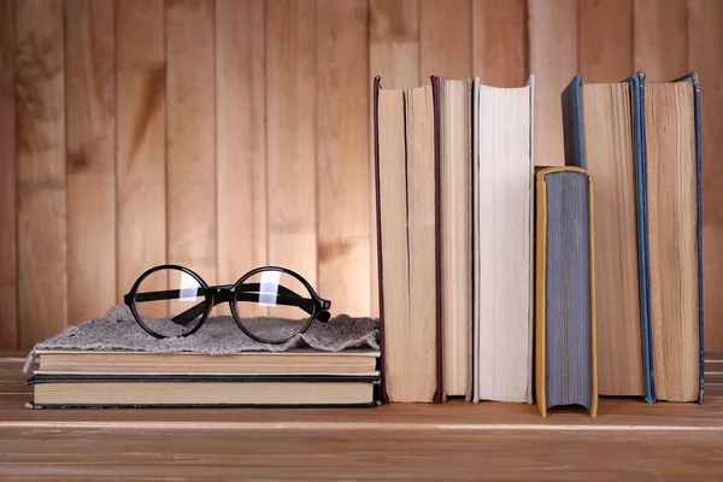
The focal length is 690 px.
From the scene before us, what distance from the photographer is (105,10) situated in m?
1.32

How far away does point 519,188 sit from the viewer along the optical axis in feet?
2.07

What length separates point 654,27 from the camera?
1.30 meters

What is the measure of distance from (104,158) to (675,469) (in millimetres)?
1137

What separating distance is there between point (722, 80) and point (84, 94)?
1196mm

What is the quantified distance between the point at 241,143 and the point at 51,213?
388mm

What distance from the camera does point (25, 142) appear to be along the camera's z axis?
132cm

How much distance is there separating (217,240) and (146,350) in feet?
2.31

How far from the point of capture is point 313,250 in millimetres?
1324

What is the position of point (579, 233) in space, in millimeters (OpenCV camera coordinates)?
(187, -7, 598)

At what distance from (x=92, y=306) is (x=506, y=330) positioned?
95 centimetres

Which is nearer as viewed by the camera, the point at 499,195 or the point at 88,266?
the point at 499,195

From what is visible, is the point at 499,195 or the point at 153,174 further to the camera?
the point at 153,174

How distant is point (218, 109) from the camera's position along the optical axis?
131cm

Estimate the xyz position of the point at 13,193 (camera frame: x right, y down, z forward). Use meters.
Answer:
(-0.66, -0.09, 1.33)

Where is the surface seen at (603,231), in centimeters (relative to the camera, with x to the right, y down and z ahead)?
(22, -1, 65)

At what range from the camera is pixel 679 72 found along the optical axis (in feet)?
4.24

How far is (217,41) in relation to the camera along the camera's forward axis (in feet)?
4.30

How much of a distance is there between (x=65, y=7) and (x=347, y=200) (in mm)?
650

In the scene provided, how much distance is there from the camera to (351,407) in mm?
635

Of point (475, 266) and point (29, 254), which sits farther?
point (29, 254)
